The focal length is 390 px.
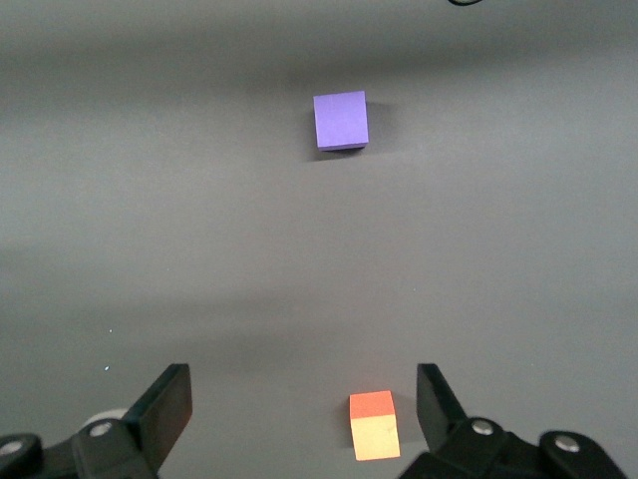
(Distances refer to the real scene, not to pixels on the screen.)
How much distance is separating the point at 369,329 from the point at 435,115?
1.011 feet

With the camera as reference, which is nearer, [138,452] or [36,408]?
[138,452]

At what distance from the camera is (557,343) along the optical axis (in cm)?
54.1

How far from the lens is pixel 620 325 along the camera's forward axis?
0.53 meters

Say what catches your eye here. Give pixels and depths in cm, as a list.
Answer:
- orange block (372, 424): 52.1 cm
- purple block (341, 120): 46.4 cm

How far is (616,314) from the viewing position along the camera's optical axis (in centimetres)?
53.0

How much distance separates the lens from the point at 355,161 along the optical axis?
0.52 metres

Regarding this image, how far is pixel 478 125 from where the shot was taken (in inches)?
19.92

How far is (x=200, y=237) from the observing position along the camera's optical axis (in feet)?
1.81

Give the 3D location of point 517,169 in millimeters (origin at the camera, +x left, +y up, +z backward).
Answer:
(-261, 96, -511)

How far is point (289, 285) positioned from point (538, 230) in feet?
1.15

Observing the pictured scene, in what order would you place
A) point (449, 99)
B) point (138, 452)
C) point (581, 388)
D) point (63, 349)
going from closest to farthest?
point (138, 452) → point (449, 99) → point (581, 388) → point (63, 349)

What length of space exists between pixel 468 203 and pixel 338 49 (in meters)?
0.27

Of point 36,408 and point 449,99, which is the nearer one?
point 449,99

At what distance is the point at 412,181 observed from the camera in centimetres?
52.2

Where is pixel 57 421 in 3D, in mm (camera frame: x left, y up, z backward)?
(421, -288, -609)

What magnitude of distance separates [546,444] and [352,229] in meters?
0.44

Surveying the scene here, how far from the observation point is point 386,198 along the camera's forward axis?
1.730 feet
